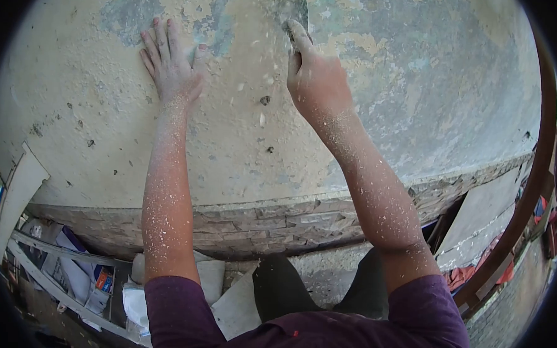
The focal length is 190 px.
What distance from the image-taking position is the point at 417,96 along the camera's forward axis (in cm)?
33.5

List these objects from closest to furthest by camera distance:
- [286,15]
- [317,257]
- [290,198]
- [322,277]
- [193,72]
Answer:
[286,15], [193,72], [290,198], [322,277], [317,257]

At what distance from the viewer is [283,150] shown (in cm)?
44.9

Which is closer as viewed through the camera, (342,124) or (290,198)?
(342,124)

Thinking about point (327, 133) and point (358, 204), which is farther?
point (358, 204)

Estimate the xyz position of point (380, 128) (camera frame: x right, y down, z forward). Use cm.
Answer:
(25.2, -11.2, 41.6)

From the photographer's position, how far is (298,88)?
19.0 cm

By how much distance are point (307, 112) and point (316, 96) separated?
0.83 inches

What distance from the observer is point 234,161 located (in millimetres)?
459

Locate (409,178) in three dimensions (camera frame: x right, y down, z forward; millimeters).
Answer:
(507, 21, 616)

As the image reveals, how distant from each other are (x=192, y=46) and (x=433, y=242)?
1939 millimetres

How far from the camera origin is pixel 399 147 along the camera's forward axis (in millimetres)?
476

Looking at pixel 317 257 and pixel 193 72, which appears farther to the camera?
pixel 317 257

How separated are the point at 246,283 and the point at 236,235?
0.781 ft

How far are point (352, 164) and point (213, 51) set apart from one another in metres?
0.264

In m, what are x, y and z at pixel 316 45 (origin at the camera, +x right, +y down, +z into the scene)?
(0.063, -0.209, 0.257)

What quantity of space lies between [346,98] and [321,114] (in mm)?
39

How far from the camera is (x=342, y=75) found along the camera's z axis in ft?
0.629

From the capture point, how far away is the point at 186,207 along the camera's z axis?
0.253 meters

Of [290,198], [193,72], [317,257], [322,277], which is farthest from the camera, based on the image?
[317,257]

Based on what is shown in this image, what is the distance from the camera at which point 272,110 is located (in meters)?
0.355

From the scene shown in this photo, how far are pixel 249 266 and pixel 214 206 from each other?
1.559 feet

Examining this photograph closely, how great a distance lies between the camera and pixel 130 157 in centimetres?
40.0
